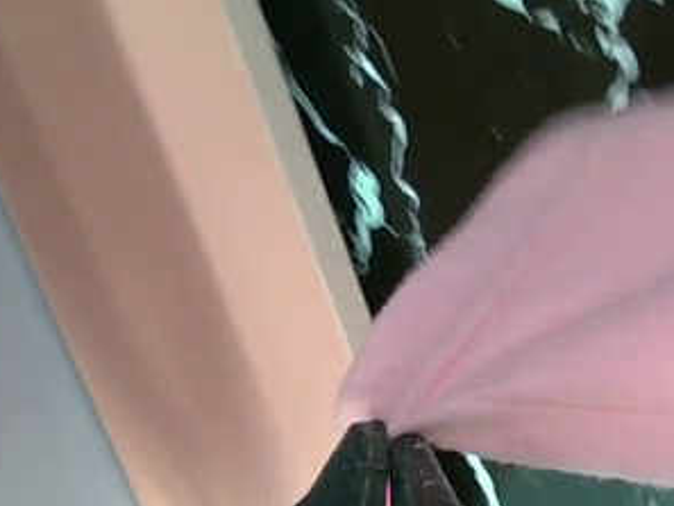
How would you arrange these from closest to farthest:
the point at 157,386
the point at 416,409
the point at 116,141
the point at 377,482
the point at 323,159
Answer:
1. the point at 377,482
2. the point at 416,409
3. the point at 323,159
4. the point at 116,141
5. the point at 157,386

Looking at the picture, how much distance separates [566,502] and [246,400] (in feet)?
0.41

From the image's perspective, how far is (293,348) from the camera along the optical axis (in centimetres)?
31.3

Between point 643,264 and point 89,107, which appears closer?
point 643,264

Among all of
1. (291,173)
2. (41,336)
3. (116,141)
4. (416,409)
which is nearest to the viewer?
(416,409)

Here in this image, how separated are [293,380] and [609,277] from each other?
0.508ft

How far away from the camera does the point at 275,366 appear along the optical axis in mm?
322

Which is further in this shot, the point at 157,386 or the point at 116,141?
the point at 157,386

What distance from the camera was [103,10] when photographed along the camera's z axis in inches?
12.48

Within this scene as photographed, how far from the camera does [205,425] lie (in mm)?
363

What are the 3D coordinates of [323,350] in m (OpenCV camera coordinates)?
(-0.004, 0.034, 0.303)

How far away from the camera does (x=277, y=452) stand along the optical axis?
338mm

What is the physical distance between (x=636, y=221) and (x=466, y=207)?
0.301ft

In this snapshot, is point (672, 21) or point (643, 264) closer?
point (643, 264)

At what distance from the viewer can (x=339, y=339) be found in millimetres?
297

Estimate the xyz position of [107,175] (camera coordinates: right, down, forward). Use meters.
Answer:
(-0.087, -0.029, 0.350)

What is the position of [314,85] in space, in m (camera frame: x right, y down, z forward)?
(-0.007, -0.056, 0.306)

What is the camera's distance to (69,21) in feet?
1.09

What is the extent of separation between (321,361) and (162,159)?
0.09 m

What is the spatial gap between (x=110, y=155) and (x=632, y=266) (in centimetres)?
21.8

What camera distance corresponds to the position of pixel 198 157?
312mm

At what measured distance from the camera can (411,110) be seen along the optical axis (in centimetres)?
28.2

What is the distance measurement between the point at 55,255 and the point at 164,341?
7.1 centimetres
